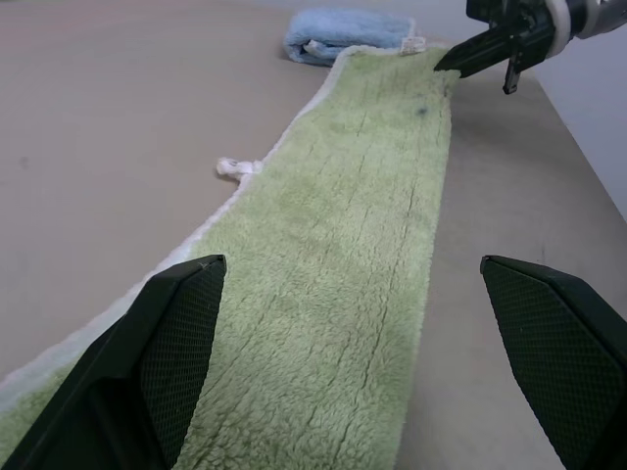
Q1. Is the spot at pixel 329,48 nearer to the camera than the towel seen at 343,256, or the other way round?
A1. the towel seen at 343,256

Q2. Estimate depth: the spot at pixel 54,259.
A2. 18 cm

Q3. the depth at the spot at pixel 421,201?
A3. 24 cm

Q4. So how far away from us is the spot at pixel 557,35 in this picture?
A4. 31 cm

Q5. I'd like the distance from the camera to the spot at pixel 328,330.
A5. 15 cm

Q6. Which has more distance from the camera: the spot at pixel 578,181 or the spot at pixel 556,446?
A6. the spot at pixel 578,181

